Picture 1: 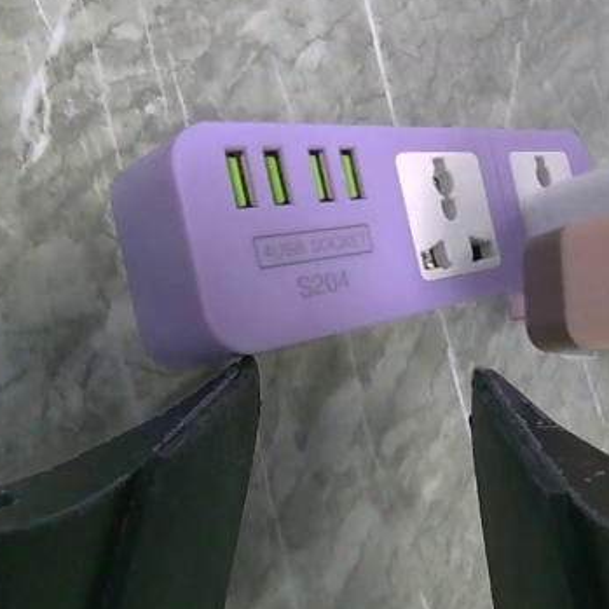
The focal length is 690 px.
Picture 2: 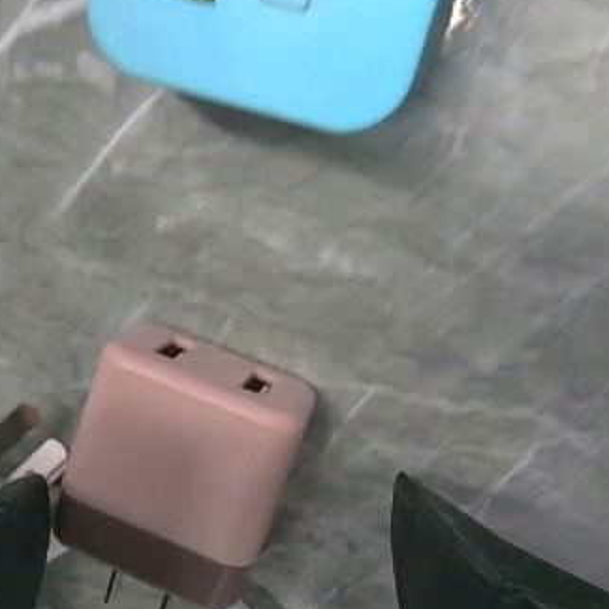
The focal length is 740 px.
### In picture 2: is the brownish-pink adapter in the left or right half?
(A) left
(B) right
(A)

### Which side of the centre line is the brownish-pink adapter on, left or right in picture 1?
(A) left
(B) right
(B)

